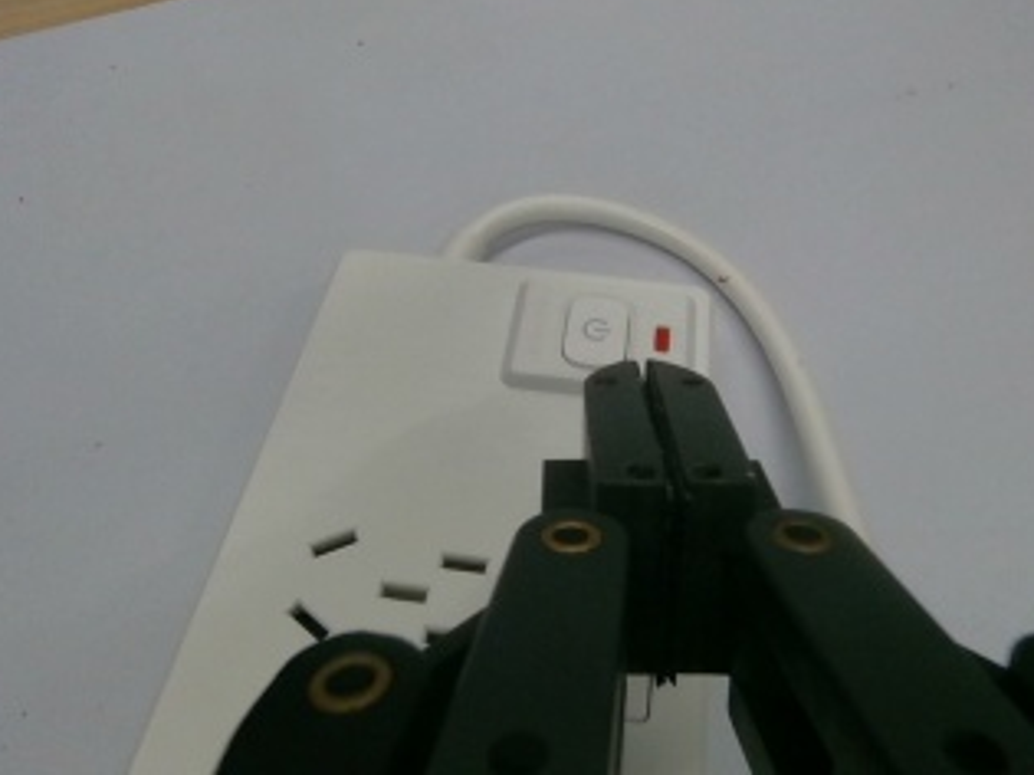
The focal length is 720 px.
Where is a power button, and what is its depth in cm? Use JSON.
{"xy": [599, 316], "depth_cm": 15.1}
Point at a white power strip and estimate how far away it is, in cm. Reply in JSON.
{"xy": [431, 412], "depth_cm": 14.0}
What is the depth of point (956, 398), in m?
0.175
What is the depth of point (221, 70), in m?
0.242
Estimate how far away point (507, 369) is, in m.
0.145
